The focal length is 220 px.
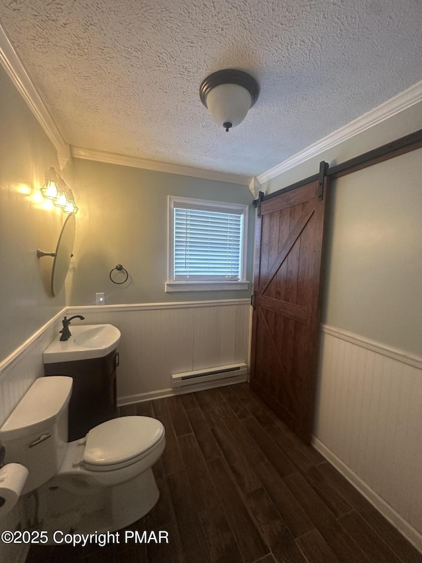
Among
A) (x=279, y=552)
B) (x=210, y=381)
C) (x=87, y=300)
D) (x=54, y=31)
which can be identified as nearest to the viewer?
(x=54, y=31)

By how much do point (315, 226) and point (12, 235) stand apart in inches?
74.0

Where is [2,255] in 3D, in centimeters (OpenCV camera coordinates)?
(-90, -11, 93)

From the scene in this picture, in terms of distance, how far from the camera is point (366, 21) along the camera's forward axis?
0.82 metres

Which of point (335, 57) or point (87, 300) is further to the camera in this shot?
point (87, 300)

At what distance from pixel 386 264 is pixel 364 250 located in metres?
0.16

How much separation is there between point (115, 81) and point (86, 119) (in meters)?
0.48

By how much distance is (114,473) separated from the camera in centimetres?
109

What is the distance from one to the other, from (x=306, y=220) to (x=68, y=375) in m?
2.10

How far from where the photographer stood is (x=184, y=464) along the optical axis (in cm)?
155

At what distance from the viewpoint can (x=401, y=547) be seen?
3.68 ft

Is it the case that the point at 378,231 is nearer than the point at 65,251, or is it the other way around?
the point at 378,231

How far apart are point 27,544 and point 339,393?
1.96m

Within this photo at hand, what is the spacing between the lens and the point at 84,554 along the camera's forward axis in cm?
106

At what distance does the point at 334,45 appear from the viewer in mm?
920

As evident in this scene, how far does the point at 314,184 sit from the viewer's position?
5.58 ft

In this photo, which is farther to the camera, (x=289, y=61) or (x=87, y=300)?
(x=87, y=300)

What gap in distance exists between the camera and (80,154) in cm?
189

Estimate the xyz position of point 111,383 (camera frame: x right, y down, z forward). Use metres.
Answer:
(-0.78, 0.80, 1.70)

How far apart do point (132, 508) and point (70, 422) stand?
0.66 meters

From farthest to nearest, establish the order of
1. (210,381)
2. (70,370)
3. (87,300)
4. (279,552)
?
1. (210,381)
2. (87,300)
3. (70,370)
4. (279,552)

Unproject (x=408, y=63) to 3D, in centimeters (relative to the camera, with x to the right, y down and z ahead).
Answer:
(91, -100, 99)

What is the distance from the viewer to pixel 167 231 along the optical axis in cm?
222
